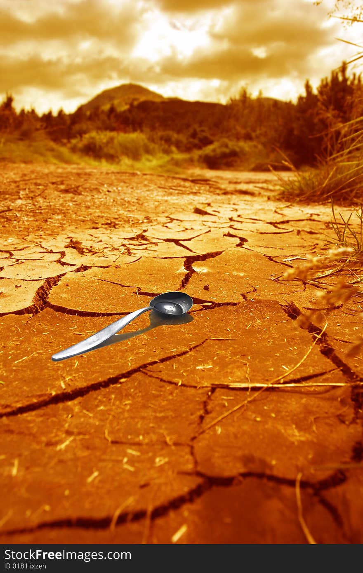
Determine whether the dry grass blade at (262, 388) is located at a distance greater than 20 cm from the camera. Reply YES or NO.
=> YES.
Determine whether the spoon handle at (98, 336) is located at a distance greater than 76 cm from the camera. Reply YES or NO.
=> NO.
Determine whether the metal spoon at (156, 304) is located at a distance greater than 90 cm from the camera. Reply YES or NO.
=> NO.
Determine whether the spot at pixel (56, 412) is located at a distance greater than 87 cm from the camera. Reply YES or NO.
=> NO.
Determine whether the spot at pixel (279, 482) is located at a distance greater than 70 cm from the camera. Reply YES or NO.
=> NO.
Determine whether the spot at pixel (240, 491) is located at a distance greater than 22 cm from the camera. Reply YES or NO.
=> YES.
